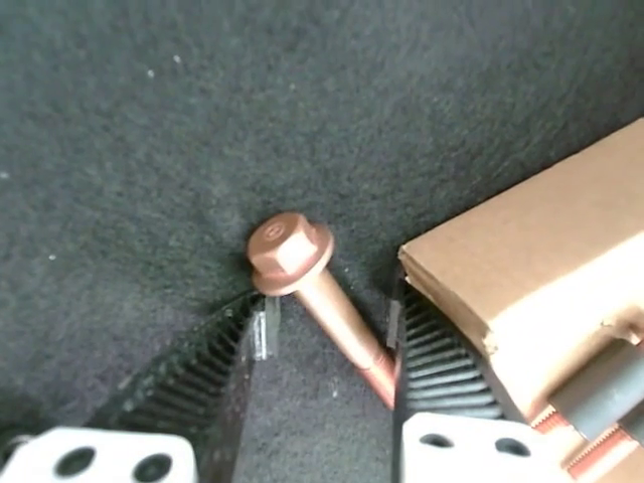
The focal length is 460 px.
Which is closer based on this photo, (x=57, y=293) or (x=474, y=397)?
(x=474, y=397)

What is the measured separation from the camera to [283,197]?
118 mm

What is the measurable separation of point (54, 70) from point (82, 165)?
20 mm

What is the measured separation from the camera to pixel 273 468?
0.165m

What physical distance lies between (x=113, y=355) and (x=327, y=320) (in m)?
0.060

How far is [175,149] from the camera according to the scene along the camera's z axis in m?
0.106

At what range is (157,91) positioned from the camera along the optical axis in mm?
100

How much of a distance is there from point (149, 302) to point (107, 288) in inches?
0.43

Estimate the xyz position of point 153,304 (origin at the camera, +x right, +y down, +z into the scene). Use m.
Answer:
(-0.042, 0.018, 0.122)

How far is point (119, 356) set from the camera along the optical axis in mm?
126

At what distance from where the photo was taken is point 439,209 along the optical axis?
131mm

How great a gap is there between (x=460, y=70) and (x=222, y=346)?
0.288 ft

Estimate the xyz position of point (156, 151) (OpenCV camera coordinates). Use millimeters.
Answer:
(-36, -19, 105)

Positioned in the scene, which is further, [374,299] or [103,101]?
[374,299]

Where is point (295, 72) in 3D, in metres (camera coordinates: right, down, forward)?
(-0.004, -0.037, 0.105)

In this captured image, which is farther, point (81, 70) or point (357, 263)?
point (357, 263)

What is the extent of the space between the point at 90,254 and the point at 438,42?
0.322 feet

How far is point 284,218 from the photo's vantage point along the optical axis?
11.6cm

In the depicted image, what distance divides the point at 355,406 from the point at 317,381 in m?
0.020

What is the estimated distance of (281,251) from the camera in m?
0.111

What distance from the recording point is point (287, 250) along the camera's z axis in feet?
0.367
